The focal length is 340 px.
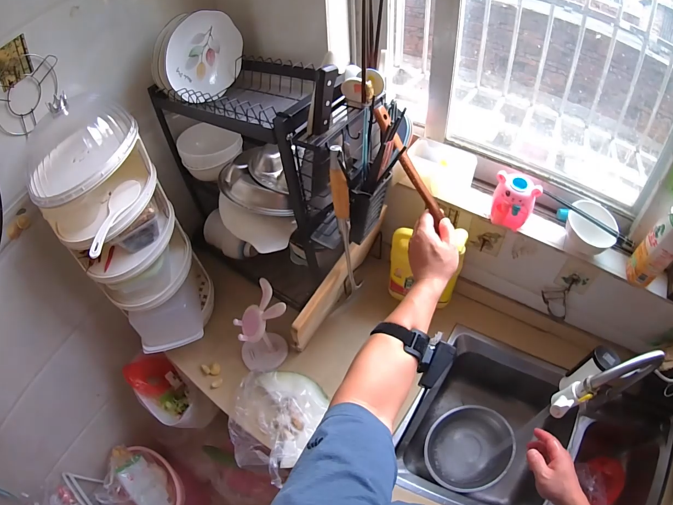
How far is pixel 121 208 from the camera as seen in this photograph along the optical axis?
483mm

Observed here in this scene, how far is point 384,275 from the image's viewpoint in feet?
2.73

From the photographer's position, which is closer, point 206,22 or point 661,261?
point 661,261

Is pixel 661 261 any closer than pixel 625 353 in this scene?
Yes

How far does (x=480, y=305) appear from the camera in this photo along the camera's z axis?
74.3 cm

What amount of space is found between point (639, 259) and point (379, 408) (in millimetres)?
534

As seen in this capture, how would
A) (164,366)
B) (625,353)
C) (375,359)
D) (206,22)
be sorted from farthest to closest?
(164,366) → (625,353) → (206,22) → (375,359)

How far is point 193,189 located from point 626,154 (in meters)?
1.33

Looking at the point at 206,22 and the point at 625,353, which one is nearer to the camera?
the point at 206,22

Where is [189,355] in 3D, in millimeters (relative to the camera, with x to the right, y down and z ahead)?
(-357, 256, 738)

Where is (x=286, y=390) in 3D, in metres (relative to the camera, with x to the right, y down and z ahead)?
(-0.105, 0.284, 0.650)

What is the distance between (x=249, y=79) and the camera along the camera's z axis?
0.61m

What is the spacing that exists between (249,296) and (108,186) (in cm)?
45.1

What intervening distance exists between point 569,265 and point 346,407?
0.52 metres

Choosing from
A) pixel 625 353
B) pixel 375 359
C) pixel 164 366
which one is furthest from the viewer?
pixel 164 366

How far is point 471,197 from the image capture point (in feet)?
2.06

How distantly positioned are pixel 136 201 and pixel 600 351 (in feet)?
2.77

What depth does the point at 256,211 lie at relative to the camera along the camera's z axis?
59.8cm

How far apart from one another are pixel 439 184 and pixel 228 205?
1.392 feet

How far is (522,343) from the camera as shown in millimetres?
682

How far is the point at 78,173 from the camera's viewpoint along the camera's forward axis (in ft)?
1.35

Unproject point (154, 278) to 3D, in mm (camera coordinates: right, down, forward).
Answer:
(-366, 60, 609)

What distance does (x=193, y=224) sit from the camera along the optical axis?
34.64 inches
